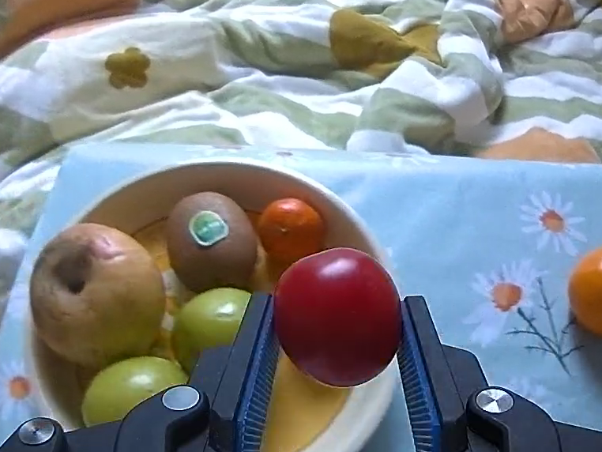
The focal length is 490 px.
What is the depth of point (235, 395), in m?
0.080
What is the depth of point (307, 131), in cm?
58.9
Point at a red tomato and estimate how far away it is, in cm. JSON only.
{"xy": [335, 301], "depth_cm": 10.5}
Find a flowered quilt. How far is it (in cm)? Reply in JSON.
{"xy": [489, 37], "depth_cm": 72.5}
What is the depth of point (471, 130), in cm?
59.5
